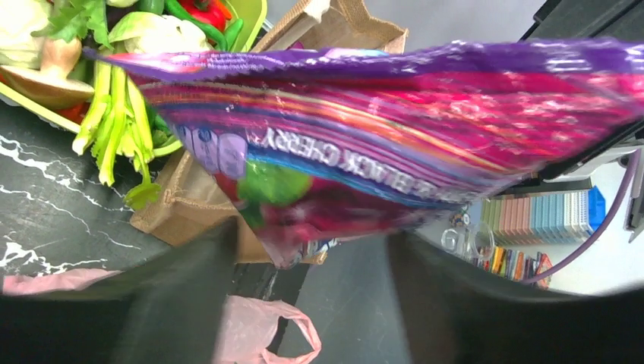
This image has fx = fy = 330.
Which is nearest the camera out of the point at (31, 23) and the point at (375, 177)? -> The point at (375, 177)
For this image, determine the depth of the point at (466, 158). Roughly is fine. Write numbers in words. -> Eight centimetres
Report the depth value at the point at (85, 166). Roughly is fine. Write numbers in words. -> Forty-one centimetres
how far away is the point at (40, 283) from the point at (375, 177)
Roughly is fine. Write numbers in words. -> Thirty-four centimetres
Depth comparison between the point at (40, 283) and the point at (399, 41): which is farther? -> The point at (399, 41)
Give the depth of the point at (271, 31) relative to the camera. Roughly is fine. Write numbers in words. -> Thirty-three centimetres
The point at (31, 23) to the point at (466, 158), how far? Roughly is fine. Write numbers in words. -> Forty-two centimetres
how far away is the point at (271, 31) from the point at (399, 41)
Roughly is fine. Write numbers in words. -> Eighteen centimetres
